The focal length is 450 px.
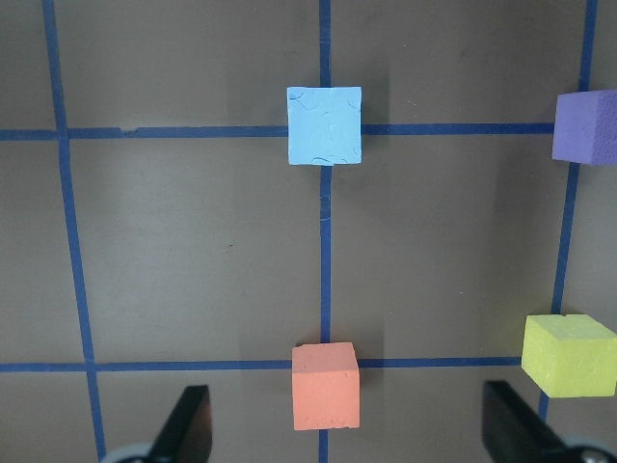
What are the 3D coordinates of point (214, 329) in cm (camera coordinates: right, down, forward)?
(-10.3, 10.4, 46.0)

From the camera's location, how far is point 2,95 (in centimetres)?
40.4

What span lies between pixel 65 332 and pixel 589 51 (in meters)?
0.577

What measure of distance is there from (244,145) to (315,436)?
1.057ft

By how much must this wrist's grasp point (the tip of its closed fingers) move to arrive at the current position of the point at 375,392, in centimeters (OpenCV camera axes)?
(5.5, 11.6, 31.9)

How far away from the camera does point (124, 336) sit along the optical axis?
1.509 feet

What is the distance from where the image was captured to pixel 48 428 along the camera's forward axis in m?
0.483

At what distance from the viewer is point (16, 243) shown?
1.430ft

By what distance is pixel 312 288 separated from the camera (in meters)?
0.452

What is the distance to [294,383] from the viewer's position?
40.7 centimetres

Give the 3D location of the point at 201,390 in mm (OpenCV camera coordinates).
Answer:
(-35, 50, 138)

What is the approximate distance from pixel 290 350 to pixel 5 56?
1.265ft

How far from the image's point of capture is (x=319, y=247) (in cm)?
44.3

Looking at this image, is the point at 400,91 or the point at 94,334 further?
the point at 94,334

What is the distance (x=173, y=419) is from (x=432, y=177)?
357mm

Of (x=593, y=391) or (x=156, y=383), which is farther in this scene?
(x=156, y=383)

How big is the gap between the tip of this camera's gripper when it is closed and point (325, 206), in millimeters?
286

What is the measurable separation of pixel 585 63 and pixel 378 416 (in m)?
0.407

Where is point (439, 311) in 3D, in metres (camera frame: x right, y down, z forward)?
(0.129, 0.085, 0.459)

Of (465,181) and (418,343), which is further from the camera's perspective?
(418,343)

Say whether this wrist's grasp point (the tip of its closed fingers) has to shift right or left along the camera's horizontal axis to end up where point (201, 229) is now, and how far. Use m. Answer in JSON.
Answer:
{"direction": "left", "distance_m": 0.122}

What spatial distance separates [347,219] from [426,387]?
20.4 centimetres

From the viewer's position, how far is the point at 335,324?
18.15 inches

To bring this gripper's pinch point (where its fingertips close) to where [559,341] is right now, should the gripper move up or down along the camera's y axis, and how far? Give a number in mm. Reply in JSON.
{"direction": "down", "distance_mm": 44}

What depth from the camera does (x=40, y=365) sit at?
465 mm
